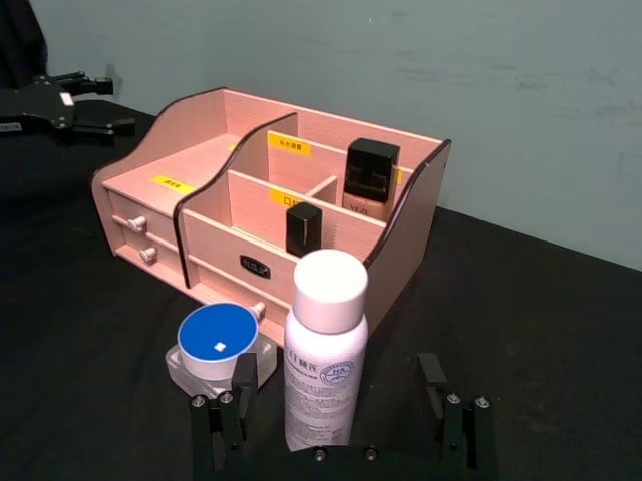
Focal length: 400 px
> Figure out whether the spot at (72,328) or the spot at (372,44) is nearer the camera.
the spot at (72,328)
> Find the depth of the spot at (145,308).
14.0 inches
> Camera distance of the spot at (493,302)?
14.9 inches
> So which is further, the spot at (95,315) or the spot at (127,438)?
the spot at (95,315)
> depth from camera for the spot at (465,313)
14.4 inches
